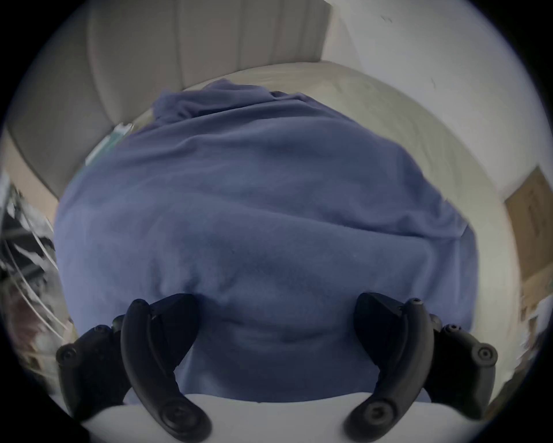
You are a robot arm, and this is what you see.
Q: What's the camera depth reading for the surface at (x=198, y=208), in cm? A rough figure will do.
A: I'd say 14 cm.
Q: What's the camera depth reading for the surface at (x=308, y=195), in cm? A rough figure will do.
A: I'd say 16 cm.
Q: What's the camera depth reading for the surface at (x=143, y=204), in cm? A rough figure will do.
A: I'd say 15 cm.
